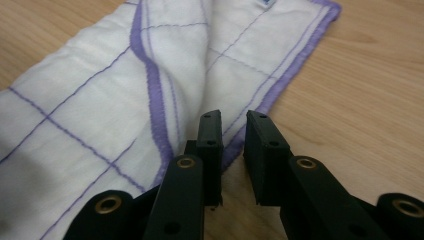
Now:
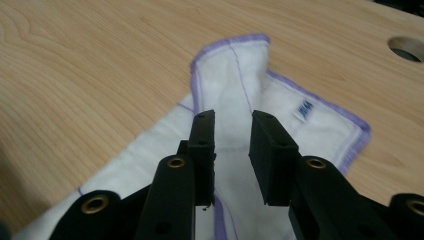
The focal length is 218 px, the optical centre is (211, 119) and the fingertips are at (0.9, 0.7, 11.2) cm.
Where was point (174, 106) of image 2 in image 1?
[120, 5]
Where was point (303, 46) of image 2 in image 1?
out of view
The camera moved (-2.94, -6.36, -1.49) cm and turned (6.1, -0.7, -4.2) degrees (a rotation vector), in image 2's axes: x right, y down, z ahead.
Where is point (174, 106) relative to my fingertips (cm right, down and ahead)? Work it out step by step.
In image 1: (120, 5)
Lens distortion: small
Corrected for the turn = (120, 5) rotated by (-6.1, 0.7, 4.2) degrees = (135, 28)
Parallax in y = 28 − 106 = -78 px
Pixels from centre = 28 − 119 = -91 px
Depth = (focal length × move down − pixels from centre × move ahead) ÷ parallax = (218 × (-6.36) − (-91) × (-1.49)) ÷ (-78) = (-1386.48 − 135.59) ÷ (-78) = -1522.07 ÷ (-78) = 19.5 cm
Right of the camera = (x − centre x) × depth ÷ focal length = (174 − 211) × 19.5 ÷ 218 = -3.3 cm
Down from the camera = (y − centre y) × depth ÷ focal length = (106 − 119) × 19.5 ÷ 218 = -1.2 cm
From the fingertips = (right, down, depth) − fingertips = (-3.3, -1.2, 19.5) − (0.9, 0.7, 11.2) = (-4.2, -1.9, 8.3) cm
Would closing now pinch that exact spot? no
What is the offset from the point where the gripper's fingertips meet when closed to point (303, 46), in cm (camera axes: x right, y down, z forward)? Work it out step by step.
In image 1: out of view, so can't triangulate
Depth by eye ≈ 24.9 cm
Right of the camera = (x − centre x) × depth ÷ focal length = (303 − 211) × 24.9 ÷ 218 = 10.5 cm
Down from the camera = (y − centre y) × depth ÷ focal length = (46 − 119) × 24.9 ÷ 218 = -8.3 cm
From the fingertips = (right, down, depth) − fingertips = (10.5, -8.3, 24.9) − (0.9, 0.7, 11.2) = (9.6, -9.0, 13.7) cm
Would closing now pinch that exact spot? no
